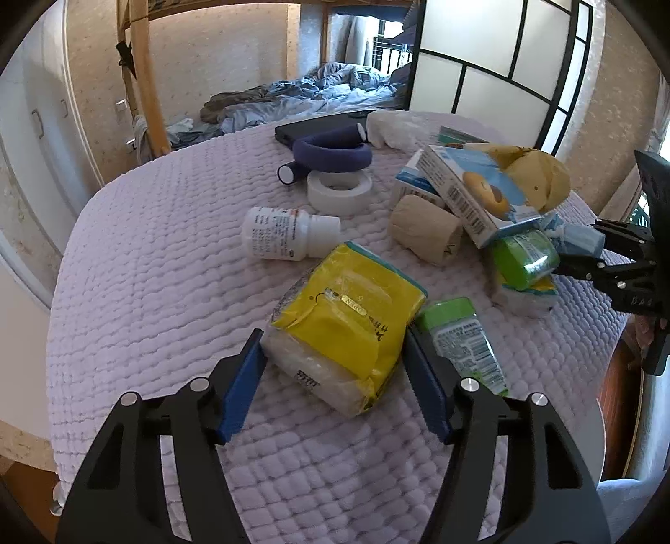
camera range gap the white pill bottle at [285, 234] over the yellow tissue pack at [348, 318] (millimeters)	32
camera-to-lilac quilted table cover at [147, 272] distance (millimeters)	147
depth to point [228, 211] (millimeters)	187
est. distance point [431, 198] to the green tube at [461, 339] (millimeters)	100
the tape roll at [339, 188] farther than the green tube at [461, 339] by (millimeters)	82
point [342, 175] / the white pill bottle at [285, 234] distance (millimeters)	84
point [307, 235]/point [431, 198] farther from lens	point [431, 198]
lens-to-point [204, 330] distance (millimeters)	127
